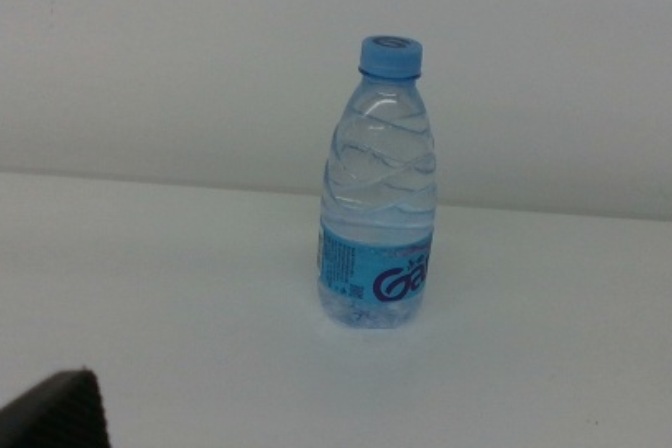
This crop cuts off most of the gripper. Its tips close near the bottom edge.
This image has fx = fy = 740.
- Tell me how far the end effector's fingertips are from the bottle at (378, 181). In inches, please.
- 10.8 in
